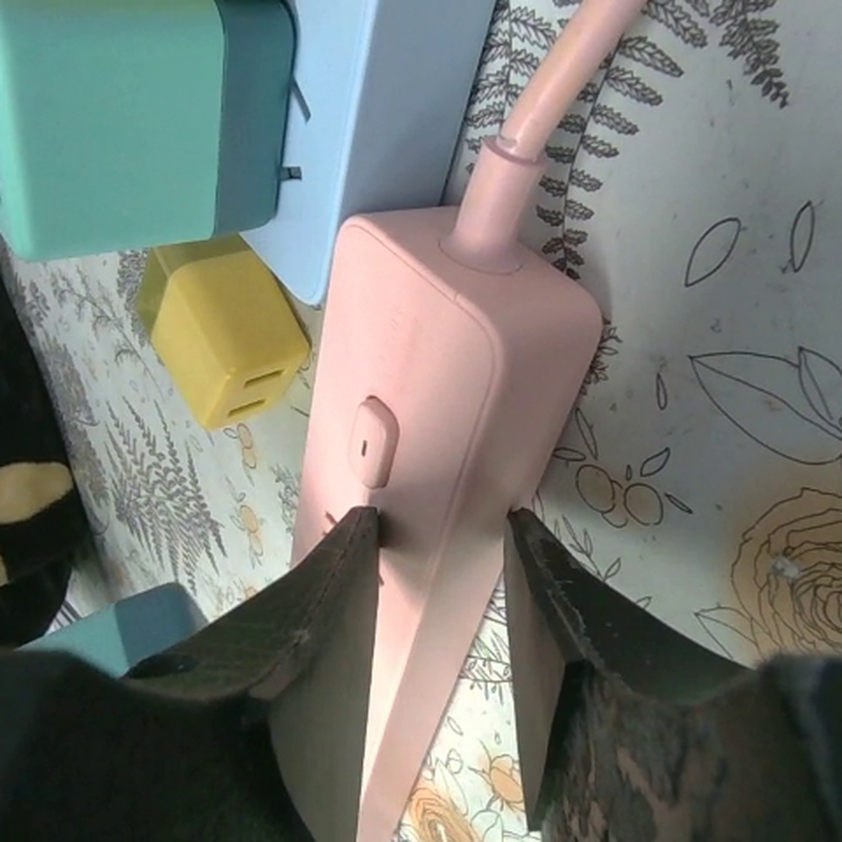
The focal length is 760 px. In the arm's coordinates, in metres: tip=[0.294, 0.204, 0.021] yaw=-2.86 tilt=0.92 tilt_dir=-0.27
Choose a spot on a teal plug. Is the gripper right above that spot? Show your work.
Teal plug: at (121, 95)
Spot straight below the gripper: (443, 522)
Gap right in the image ≈ -0.024 m
Gap up in the image ≈ 0.078 m
Image right, in the arm's axes = (cos(yaw), sin(yaw)) = (cos(-2.86), sin(-2.86)) = (-0.961, -0.278)
Image up, in the arm's axes = (-sin(yaw), cos(yaw)) = (0.278, -0.961)
Move = gap right × image right + gap up × image up = -0.024 × (-0.961, -0.278) + 0.078 × (0.278, -0.961) = (0.045, -0.068) m
New position = tip + move = (0.294, 0.204) + (0.045, -0.068) = (0.339, 0.136) m
Length of the move = √(0.045² + (-0.068)²) = 0.082 m
Lined up (within 0.02 m)? 0.082 ≥ 0.02, so no
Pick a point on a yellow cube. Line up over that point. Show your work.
Yellow cube: at (225, 332)
Spot straight below the gripper: (443, 522)
Gap right in the image ≈ -0.078 m
Gap up in the image ≈ 0.022 m
Image right, in the arm's axes = (cos(yaw), sin(yaw)) = (cos(-2.86), sin(-2.86)) = (-0.961, -0.278)
Image up, in the arm's axes = (-sin(yaw), cos(yaw)) = (0.278, -0.961)
Move = gap right × image right + gap up × image up = -0.078 × (-0.961, -0.278) + 0.022 × (0.278, -0.961) = (0.081, 0.001) m
New position = tip + move = (0.294, 0.204) + (0.081, 0.001) = (0.375, 0.205) m
Length of the move = √(0.081² + 0.001²) = 0.081 m
Lined up before moving (within 0.02 m)? 0.081 ≥ 0.02, so no
